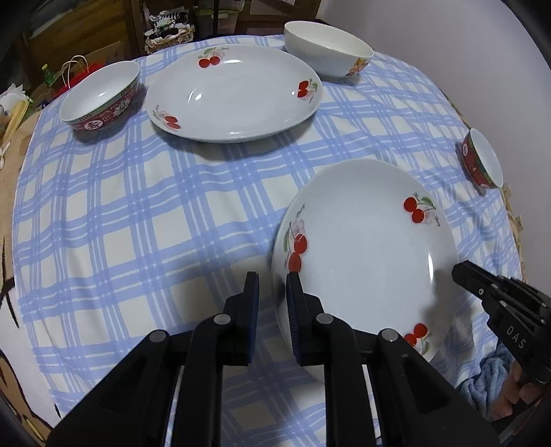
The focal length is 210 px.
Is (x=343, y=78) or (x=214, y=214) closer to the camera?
(x=214, y=214)

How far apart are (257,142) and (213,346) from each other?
0.17 m

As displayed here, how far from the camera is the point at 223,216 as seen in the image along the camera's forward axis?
16.0 cm

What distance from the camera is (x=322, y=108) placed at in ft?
0.71

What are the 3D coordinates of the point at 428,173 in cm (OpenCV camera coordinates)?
(19.5, -6.3, 20.9)

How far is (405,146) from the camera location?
21.6cm

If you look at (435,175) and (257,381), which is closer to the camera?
(257,381)

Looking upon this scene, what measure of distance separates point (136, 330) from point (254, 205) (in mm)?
138

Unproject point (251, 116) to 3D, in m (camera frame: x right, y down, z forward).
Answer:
(-0.021, -0.110, 0.196)

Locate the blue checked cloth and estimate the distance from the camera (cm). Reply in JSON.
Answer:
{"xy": [155, 206], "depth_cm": 15.5}

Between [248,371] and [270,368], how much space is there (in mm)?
16

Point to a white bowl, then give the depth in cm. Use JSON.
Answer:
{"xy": [327, 52], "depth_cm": 18.9}

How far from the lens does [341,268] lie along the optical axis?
0.484 feet

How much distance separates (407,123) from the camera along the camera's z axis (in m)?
0.23

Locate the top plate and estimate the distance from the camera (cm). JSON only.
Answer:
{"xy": [365, 248], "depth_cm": 15.5}

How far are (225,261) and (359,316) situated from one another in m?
0.11

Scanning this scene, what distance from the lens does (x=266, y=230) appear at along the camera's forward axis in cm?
16.2

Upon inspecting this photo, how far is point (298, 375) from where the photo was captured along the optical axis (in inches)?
5.15

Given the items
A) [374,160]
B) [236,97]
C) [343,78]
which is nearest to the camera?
[374,160]

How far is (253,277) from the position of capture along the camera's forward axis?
112 millimetres
